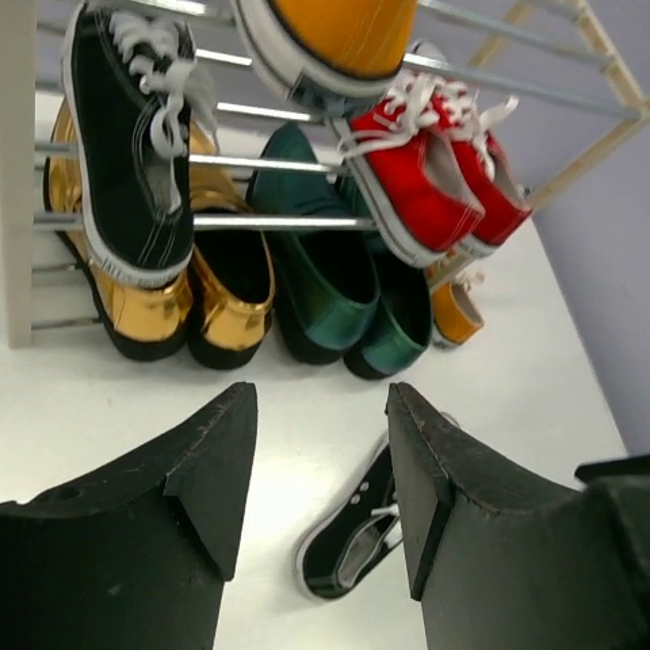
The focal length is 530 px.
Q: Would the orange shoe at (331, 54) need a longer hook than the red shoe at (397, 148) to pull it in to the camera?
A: No.
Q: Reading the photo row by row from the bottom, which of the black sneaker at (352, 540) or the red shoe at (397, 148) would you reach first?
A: The black sneaker.
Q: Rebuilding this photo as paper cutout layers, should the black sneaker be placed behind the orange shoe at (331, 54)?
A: Yes.
